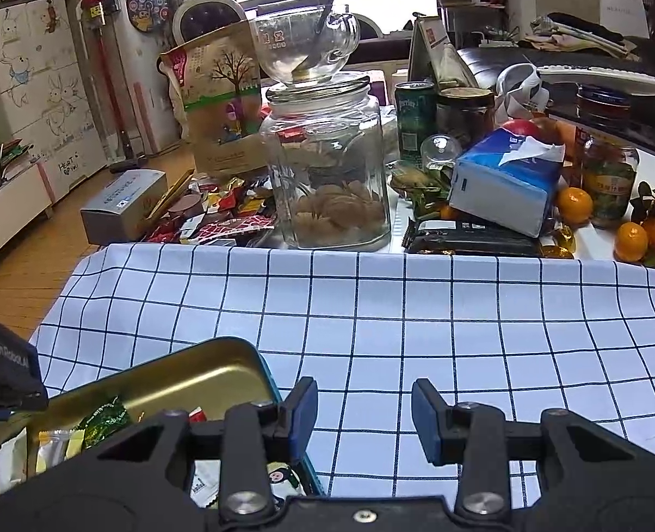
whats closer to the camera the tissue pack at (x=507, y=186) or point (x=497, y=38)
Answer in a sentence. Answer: The tissue pack at (x=507, y=186) and point (x=497, y=38) differ in depth, and the closer of them is the tissue pack at (x=507, y=186).
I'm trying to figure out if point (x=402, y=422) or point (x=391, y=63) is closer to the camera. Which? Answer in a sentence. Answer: Looking at point (x=402, y=422) and point (x=391, y=63), what sits nearer the lens is point (x=402, y=422).
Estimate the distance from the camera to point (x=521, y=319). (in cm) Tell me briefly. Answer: From the lens, point (x=521, y=319) is about 30.8 cm away.
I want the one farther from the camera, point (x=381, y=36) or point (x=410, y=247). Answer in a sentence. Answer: Between point (x=410, y=247) and point (x=381, y=36), the one that lies farther from the camera is point (x=381, y=36).
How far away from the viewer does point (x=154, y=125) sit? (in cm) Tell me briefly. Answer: The camera sees point (x=154, y=125) at a depth of 214.3 cm.
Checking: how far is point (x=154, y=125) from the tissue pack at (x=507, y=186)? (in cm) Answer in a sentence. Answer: Measured point to point, point (x=154, y=125) and the tissue pack at (x=507, y=186) are 228.1 cm apart.
